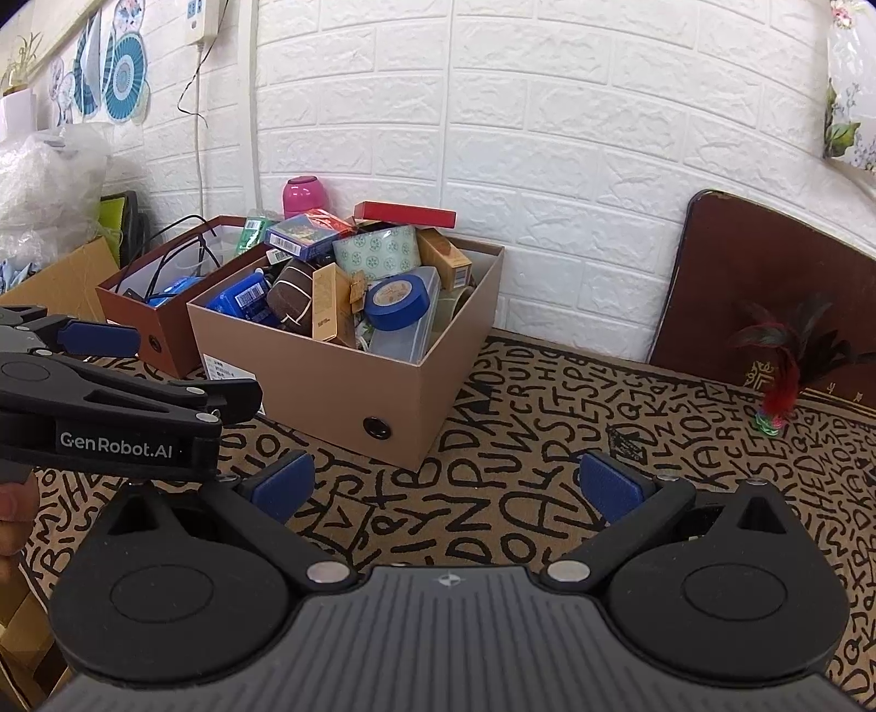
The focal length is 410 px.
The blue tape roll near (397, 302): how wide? A grasp on the blue tape roll near (397, 302) requires a jaw opening of about 55 millimeters.
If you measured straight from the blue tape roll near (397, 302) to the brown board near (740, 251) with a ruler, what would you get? From the blue tape roll near (397, 302) to the brown board near (740, 251) it is 419 millimeters.
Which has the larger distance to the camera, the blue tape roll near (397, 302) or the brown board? Between the brown board and the blue tape roll near (397, 302), the one that lies farther from the camera is the brown board.
